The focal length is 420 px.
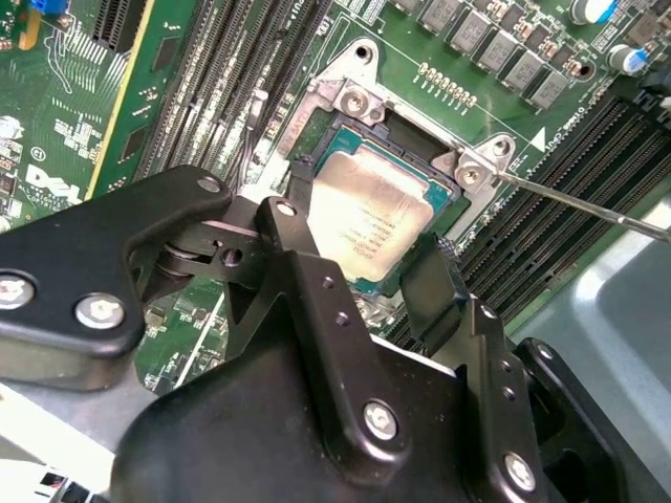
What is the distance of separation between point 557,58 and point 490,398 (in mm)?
106

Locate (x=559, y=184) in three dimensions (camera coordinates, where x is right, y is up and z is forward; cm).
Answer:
(8.0, 2.3, 14.7)

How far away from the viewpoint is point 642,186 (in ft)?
0.474

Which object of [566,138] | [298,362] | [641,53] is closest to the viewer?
[298,362]

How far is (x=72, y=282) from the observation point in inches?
2.44

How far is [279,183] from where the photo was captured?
15.0cm

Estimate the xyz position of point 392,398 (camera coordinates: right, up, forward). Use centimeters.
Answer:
(0.9, -2.4, 6.6)

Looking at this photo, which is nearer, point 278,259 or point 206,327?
point 278,259

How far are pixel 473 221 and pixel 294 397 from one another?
11.2 cm

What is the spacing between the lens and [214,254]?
0.333ft

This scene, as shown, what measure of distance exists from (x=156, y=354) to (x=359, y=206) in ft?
0.413

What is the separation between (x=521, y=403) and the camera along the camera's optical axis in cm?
8.4

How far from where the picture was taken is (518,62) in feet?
0.401

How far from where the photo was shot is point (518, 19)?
121 mm

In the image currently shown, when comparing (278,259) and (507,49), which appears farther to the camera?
(507,49)

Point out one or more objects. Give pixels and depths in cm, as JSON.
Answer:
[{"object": "cpu", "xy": [372, 226], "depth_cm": 15.0}]

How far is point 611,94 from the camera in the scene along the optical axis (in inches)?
5.15

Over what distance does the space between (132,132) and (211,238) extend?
50 millimetres
